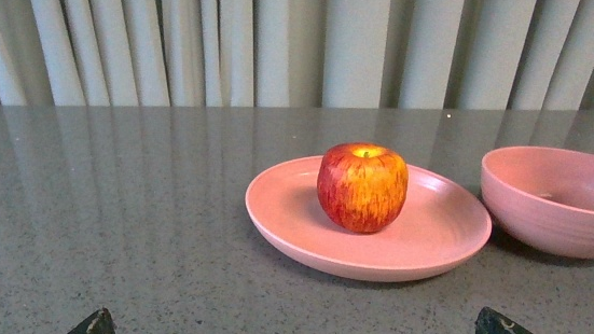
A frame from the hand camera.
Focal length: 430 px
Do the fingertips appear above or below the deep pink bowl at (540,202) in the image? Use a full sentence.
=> The fingertips appear below the deep pink bowl at (540,202) in the image.
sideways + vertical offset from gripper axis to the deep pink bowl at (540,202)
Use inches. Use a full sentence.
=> To center the deep pink bowl at (540,202) on the tool axis, the gripper moves 7.6 in right and 2.5 in down.
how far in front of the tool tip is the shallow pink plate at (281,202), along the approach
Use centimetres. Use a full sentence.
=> Depth-wise, along the approach, the shallow pink plate at (281,202) lies in front of the fingers by 27.1 cm.
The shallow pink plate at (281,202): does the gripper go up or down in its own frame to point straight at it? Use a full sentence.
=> In the gripper frame, the vertical direction toward the shallow pink plate at (281,202) is down.
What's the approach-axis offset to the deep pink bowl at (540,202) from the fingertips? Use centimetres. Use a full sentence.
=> Moving straight along its axis, the tool tip reaches the level of the deep pink bowl at (540,202) after 18.4 cm.
